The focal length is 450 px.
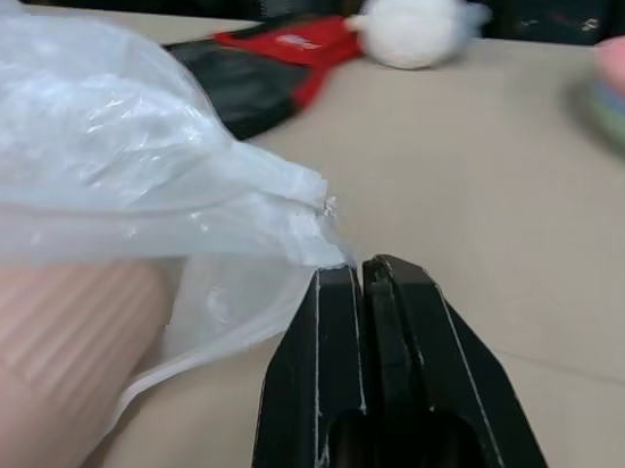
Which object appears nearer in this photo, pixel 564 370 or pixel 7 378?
pixel 7 378

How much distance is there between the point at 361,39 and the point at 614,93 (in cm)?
20.6

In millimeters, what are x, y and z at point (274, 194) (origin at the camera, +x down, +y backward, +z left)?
(-11, -121, 10)

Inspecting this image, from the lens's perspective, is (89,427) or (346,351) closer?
(346,351)

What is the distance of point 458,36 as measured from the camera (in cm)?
35.4

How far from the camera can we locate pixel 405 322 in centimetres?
6.8

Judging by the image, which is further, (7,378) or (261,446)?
(7,378)

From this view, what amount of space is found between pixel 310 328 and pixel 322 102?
28.4cm

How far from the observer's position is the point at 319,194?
116mm

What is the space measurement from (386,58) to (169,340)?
1.021ft

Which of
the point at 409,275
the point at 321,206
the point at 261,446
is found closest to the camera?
the point at 261,446

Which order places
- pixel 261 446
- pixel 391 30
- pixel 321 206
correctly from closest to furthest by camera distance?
pixel 261 446, pixel 321 206, pixel 391 30

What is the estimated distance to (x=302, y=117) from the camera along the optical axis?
1.018 ft

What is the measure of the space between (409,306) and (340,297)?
0.036 feet

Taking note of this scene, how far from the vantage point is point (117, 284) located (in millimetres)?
128

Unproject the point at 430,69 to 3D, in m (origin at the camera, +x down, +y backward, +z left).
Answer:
(-0.136, -0.368, -0.097)

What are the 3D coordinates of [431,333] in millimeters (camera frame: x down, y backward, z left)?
(15, -65, -17)

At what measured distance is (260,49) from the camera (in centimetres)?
37.3

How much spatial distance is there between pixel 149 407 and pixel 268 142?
7.17 inches

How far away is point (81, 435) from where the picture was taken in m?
0.120

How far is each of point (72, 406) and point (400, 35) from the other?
339 millimetres

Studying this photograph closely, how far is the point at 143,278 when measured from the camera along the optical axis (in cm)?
13.0

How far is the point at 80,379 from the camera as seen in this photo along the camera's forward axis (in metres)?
0.117
